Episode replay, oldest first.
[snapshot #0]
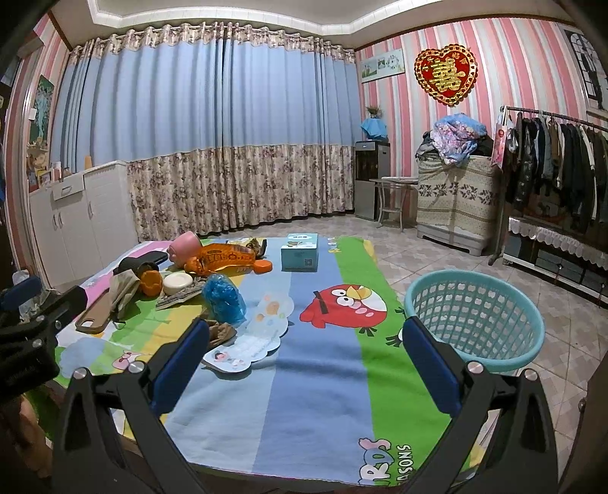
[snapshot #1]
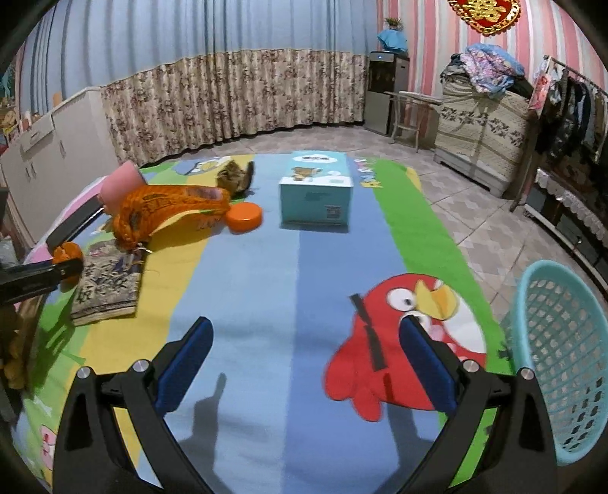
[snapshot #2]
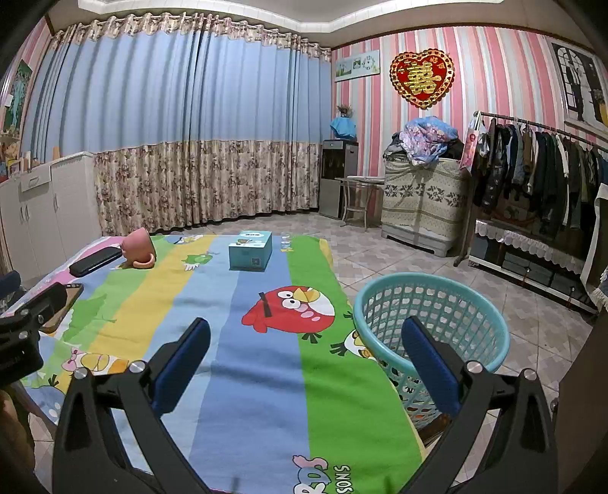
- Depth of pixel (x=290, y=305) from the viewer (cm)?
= 33
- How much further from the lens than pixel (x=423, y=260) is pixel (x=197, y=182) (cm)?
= 50
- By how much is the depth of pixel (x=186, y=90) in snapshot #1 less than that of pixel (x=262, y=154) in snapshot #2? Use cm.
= 108
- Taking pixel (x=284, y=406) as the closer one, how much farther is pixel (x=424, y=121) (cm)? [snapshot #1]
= 183
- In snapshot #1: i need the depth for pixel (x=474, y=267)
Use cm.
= 83
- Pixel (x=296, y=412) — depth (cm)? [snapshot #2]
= 17
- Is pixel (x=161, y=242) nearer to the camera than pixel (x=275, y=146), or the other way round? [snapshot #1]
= pixel (x=161, y=242)
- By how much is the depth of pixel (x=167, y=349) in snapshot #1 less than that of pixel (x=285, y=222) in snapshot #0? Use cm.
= 278
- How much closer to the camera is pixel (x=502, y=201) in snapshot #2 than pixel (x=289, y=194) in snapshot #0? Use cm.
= 127
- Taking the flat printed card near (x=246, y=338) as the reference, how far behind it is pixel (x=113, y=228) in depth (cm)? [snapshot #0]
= 110
